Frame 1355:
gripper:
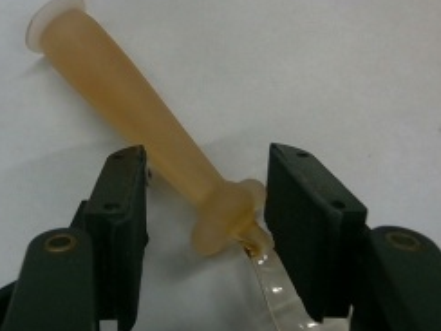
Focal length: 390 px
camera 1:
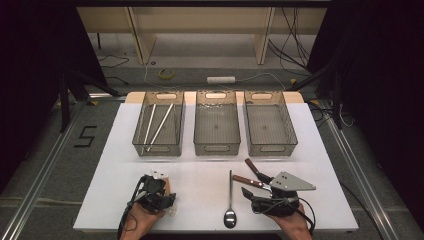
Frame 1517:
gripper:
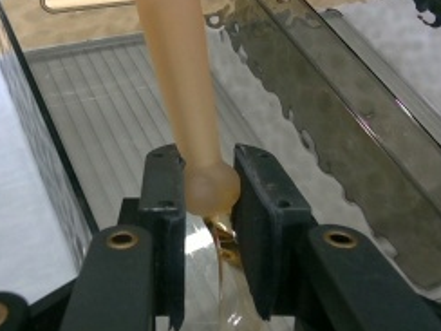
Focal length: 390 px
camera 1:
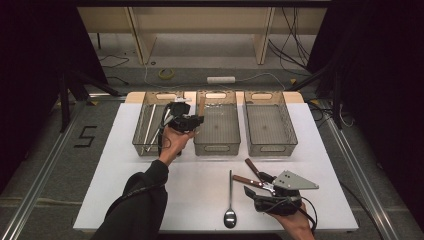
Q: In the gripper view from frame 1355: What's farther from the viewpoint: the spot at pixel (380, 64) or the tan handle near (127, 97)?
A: The spot at pixel (380, 64) is further away.
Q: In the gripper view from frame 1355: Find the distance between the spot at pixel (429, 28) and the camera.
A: I'd say 0.141m.
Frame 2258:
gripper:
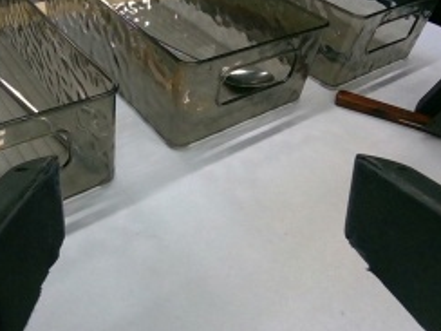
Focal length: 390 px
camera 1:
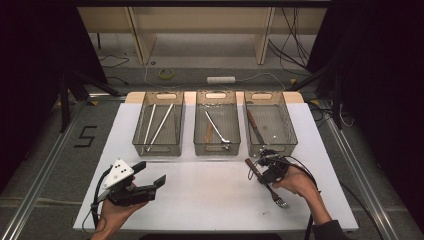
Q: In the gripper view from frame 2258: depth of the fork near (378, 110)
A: It's about 0.376m away.
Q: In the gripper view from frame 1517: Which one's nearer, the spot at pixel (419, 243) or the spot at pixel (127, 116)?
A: The nearer one is the spot at pixel (419, 243).
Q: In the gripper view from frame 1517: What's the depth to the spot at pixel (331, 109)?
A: Somewhere near 0.228m.
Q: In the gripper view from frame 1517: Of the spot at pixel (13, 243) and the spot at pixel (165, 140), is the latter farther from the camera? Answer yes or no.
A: Yes.
